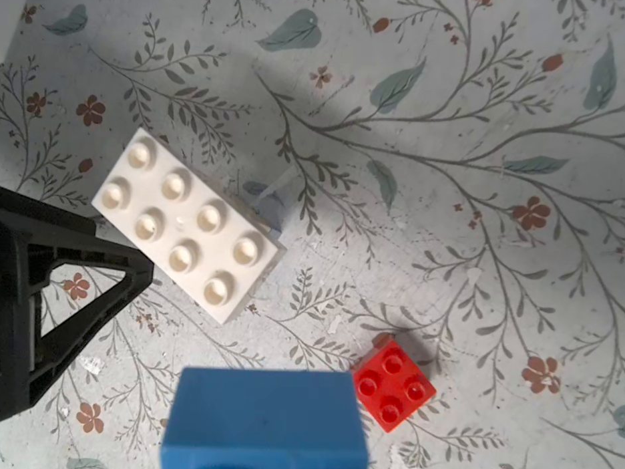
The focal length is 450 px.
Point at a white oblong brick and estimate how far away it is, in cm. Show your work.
Location: (188, 222)
Edges: (116, 160), (256, 286)
Size in the image = √((256 - 116)² + (286 - 160)²) = 188 px
Physical size ≈ 6.4 cm
Distance from the camera = focal length · physical size / size in the image = 450 · 6.4 / 188 = 15.3 cm
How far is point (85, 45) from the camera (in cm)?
25.9
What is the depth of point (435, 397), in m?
0.237
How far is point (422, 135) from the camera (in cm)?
23.1
